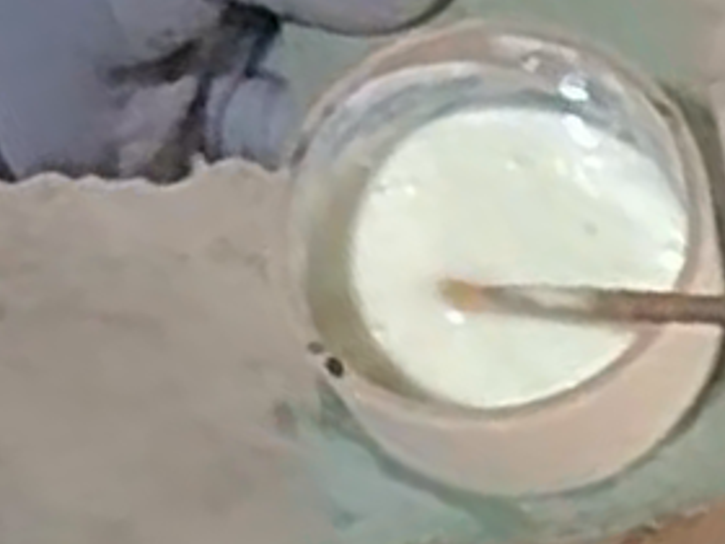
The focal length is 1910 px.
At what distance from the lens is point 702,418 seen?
0.380 metres

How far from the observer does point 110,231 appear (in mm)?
1414

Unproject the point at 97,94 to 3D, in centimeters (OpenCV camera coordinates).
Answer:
(-5.7, -3.8, 42.4)

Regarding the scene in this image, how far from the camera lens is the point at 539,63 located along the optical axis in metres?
0.377

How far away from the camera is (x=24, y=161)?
0.427 meters

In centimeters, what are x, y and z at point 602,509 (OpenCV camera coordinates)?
(4.8, 4.8, 38.2)

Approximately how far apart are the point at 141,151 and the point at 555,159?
10.0 centimetres

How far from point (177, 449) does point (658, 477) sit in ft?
3.323

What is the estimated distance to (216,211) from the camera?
54.97 inches

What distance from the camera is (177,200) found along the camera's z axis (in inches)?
54.79

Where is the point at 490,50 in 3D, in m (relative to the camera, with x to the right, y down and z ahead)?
(0.025, -0.044, 0.380)

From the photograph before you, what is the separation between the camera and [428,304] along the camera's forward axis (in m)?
0.385

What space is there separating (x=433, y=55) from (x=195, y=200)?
3.346 ft

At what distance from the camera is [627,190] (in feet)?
1.274

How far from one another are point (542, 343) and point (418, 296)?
27 millimetres

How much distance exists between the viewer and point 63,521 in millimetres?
1386
